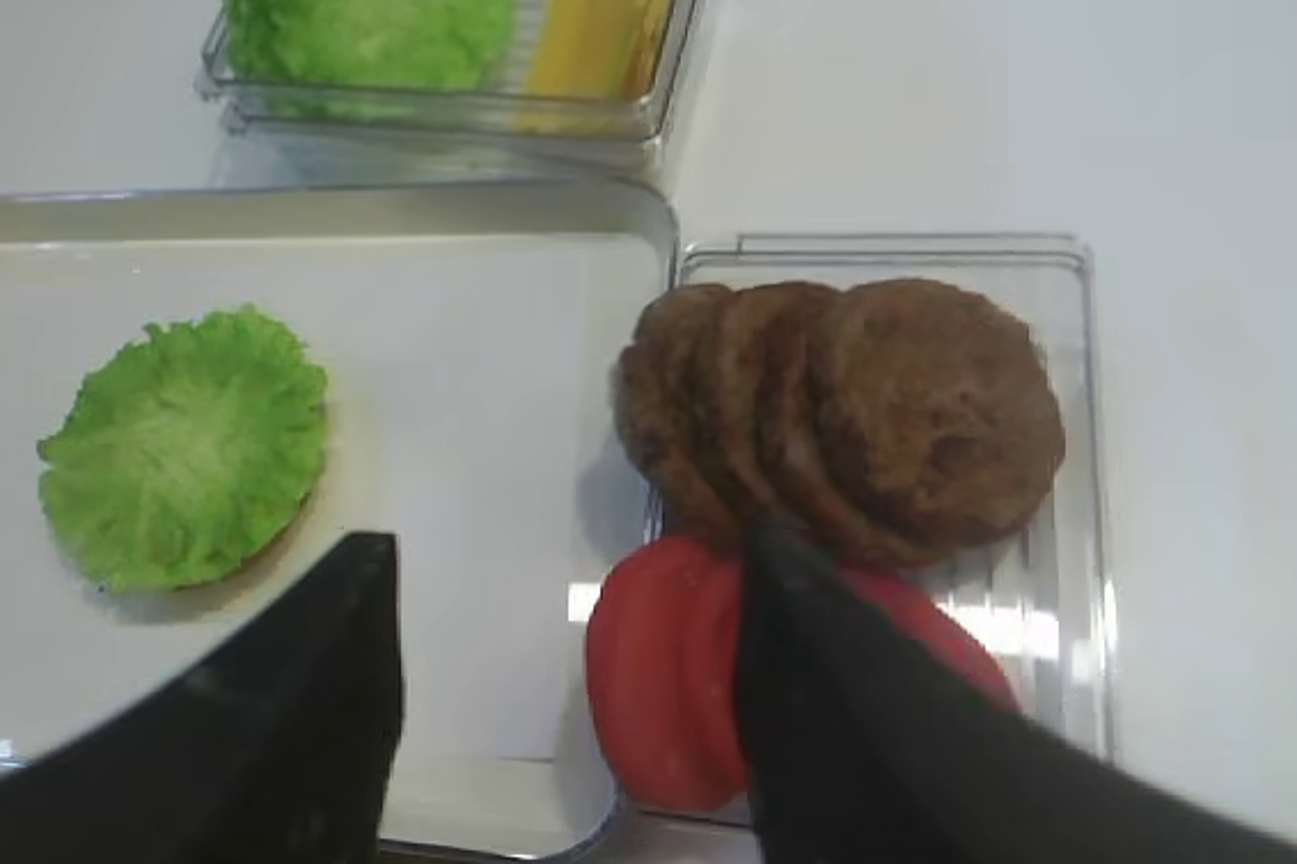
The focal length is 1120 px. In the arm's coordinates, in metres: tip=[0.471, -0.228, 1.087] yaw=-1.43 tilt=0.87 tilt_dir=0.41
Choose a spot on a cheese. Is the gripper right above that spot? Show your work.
Cheese: pixel (596, 21)
Spot straight below the gripper: (815, 820)
Offset right in the picture ≈ -0.056 m
Offset up in the picture ≈ 0.303 m
Picture right, in the arm's axes = (cos(yaw), sin(yaw)) = (cos(-1.43), sin(-1.43)) = (0.140, -0.990)
Picture up, in the arm's axes = (-sin(yaw), cos(yaw)) = (0.990, 0.140)
Move = offset right × picture right + offset up × picture up = -0.056 × (0.140, -0.990) + 0.303 × (0.990, 0.140) = (0.292, 0.098) m
Goal = tip + move = (0.471, -0.228) + (0.292, 0.098) = (0.763, -0.130) m
Length of the move = √(0.292² + 0.098²) = 0.308 m
Lined up (within 0.02 m)? 0.308 ≥ 0.02, so no
